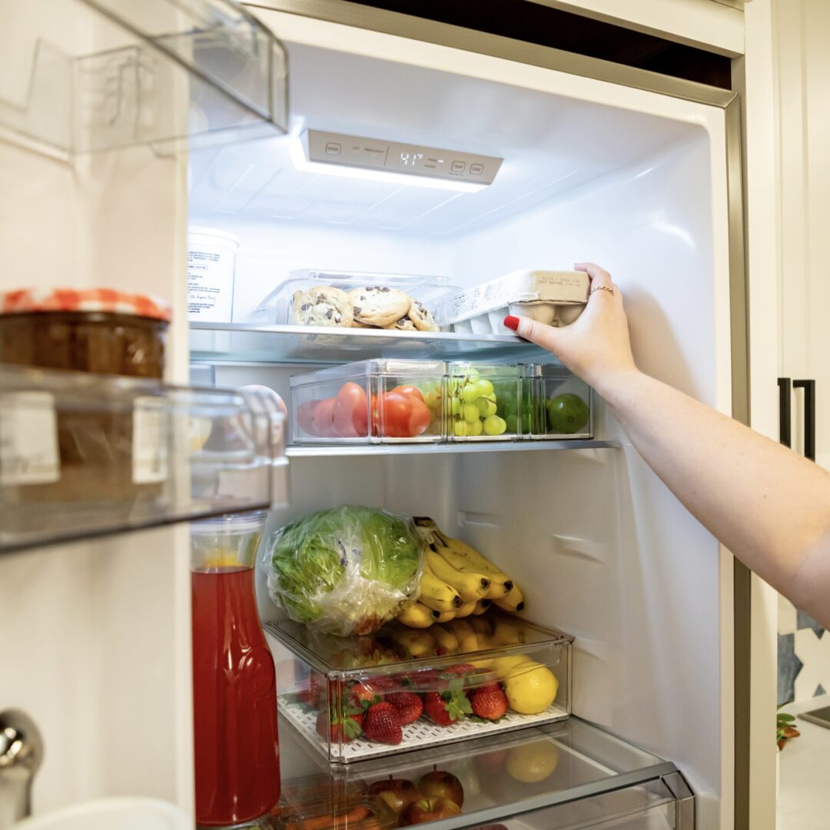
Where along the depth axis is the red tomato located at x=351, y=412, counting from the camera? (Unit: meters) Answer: 1.390 meters
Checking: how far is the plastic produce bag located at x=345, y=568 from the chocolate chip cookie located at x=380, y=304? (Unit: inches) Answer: 13.4 inches
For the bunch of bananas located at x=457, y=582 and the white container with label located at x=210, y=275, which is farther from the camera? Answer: The bunch of bananas
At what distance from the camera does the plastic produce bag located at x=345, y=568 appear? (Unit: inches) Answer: 59.8 inches
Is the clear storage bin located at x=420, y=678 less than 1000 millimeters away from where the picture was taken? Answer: Nope
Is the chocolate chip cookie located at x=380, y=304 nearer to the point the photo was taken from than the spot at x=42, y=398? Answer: Nope
